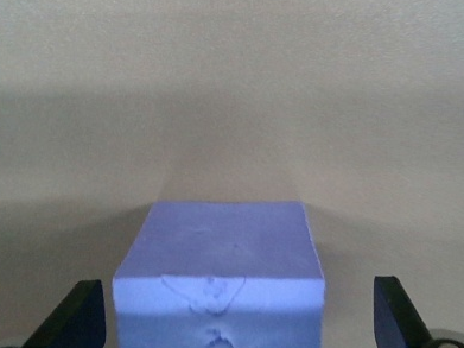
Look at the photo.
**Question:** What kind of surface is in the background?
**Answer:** A plain greyish-beige surface

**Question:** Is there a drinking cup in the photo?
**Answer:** No, there is no drinking cup in view.

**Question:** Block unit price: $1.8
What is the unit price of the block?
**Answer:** The unit price of the block is $1.8.

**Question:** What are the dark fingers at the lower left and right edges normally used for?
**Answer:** Gripping and holding objects

